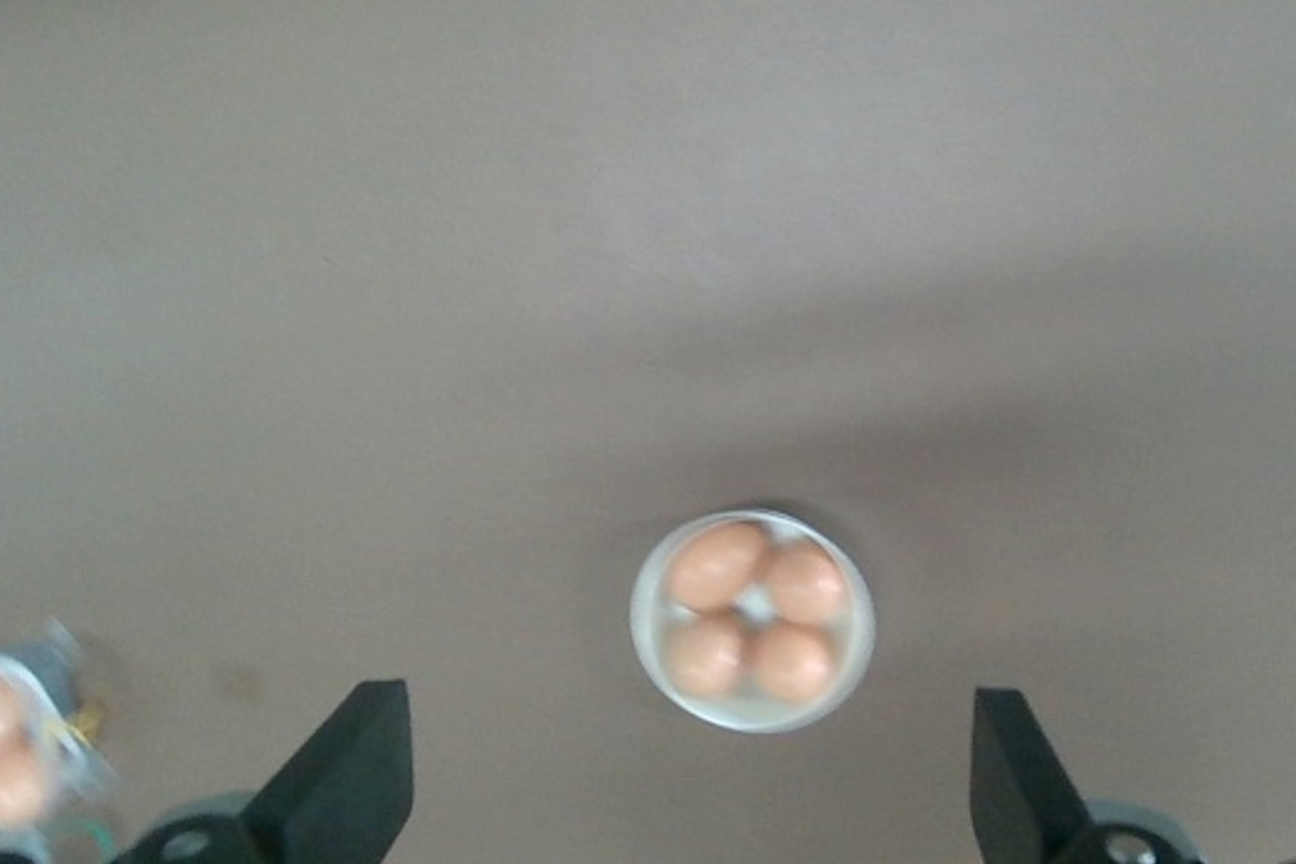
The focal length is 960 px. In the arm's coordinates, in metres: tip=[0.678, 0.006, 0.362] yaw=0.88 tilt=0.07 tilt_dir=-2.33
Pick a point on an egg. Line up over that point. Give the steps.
Egg: at (722, 559)
Going straight down, the gripper lands at: (786, 394)
Offset right in the picture ≈ -0.033 m
Offset up in the picture ≈ -0.081 m
Picture right, in the arm's axes = (cos(yaw), sin(yaw)) = (cos(0.88), sin(0.88)) = (0.637, 0.771)
Picture up, in the arm's axes = (-sin(yaw), cos(yaw)) = (-0.771, 0.637)
Move = offset right * picture right + offset up * picture up = -0.033 * (0.637, 0.771) + (-0.081) * (-0.771, 0.637) = (0.041, -0.077) m
New position = tip + move = (0.678, 0.006) + (0.041, -0.077) = (0.719, -0.071) m
Length of the move = sqrt(0.041^2 + (-0.077)^2) = 0.087 m
Lined up before the move (within 0.02 m)? 0.087 >= 0.02, so no
